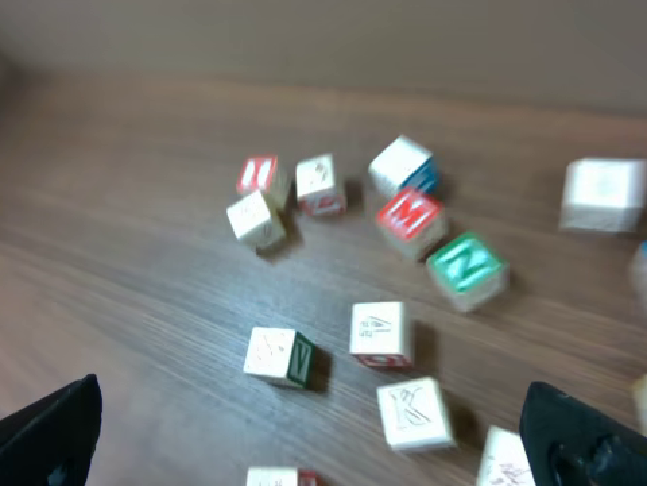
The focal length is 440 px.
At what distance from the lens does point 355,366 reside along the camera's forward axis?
0.272 meters

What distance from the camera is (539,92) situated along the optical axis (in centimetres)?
30.6

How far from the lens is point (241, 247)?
351mm

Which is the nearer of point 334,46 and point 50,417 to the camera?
point 50,417

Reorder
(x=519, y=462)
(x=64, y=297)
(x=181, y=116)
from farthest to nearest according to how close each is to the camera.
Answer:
(x=181, y=116) > (x=64, y=297) > (x=519, y=462)

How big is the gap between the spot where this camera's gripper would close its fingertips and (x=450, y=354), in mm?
181

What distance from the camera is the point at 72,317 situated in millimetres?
384

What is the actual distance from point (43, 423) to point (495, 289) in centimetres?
23.6

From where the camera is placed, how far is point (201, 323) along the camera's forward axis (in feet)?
1.084

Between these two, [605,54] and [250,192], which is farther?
[250,192]

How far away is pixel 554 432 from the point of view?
0.084 metres

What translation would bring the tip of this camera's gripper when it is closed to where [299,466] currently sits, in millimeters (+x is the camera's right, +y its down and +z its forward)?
(-11, 97, 161)

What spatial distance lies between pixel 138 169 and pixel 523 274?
0.379 metres

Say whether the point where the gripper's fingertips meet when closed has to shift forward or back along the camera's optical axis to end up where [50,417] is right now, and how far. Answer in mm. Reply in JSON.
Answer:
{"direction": "back", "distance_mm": 19}

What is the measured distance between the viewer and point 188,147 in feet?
1.439

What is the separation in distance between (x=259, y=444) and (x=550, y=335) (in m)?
0.183

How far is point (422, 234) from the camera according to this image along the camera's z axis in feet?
0.893

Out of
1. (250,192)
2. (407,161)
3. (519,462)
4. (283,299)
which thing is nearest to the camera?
(519,462)

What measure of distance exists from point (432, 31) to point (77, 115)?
473 millimetres

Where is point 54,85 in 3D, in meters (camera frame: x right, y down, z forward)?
(-0.397, -0.232, 0.628)

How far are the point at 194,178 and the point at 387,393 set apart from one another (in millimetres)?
278

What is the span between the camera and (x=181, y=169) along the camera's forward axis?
42.7cm

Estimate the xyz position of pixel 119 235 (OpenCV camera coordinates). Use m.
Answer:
(-0.196, -0.007, 0.413)

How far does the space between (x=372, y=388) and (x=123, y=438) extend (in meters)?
0.186

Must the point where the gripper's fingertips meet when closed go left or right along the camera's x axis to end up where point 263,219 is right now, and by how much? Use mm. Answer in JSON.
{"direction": "left", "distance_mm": 41}

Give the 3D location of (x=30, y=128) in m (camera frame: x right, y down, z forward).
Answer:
(-0.408, -0.158, 0.591)

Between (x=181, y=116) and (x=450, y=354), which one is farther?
(x=181, y=116)
